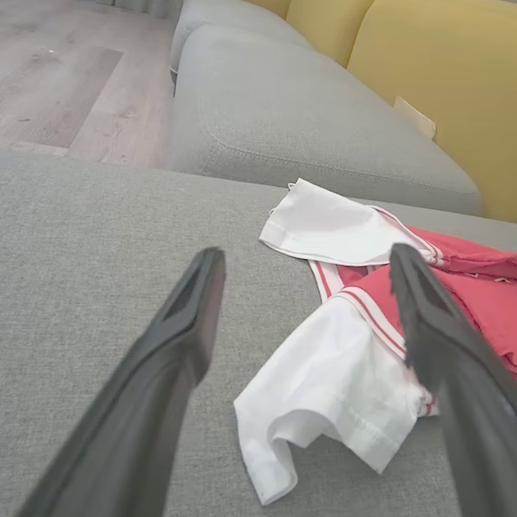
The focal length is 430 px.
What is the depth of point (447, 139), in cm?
101.1
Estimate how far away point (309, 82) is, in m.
1.01
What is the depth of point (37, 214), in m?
0.31
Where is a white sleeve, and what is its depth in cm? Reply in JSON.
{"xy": [333, 387], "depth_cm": 19.3}
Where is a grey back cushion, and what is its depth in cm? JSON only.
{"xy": [279, 119], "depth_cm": 72.8}
